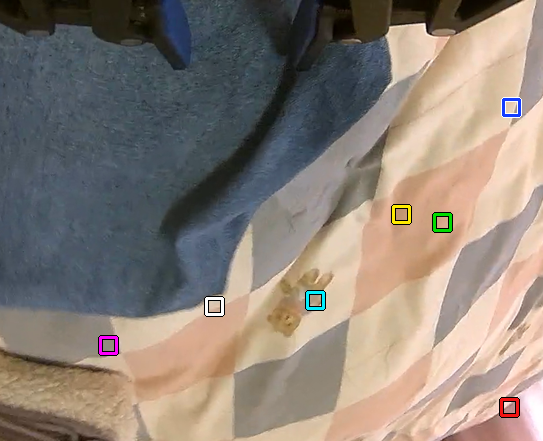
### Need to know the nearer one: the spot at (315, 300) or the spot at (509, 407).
spot at (315, 300)

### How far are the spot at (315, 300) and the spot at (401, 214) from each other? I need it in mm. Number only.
115

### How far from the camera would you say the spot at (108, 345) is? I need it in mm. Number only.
376

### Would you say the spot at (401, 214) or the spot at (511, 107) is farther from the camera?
spot at (401, 214)

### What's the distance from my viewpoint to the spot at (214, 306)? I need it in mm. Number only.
375

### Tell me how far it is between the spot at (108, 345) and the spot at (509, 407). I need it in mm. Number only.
1781

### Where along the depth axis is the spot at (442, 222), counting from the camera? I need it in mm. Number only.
387

